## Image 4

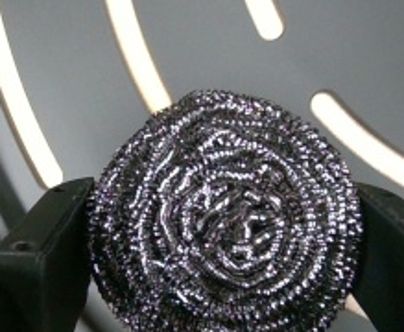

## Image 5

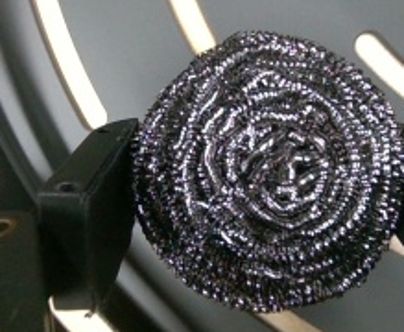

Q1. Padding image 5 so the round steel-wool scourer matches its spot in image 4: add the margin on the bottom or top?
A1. Top.

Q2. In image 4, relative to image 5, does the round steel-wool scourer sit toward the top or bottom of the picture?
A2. Bottom.

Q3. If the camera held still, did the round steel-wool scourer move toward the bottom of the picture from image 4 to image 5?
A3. No.

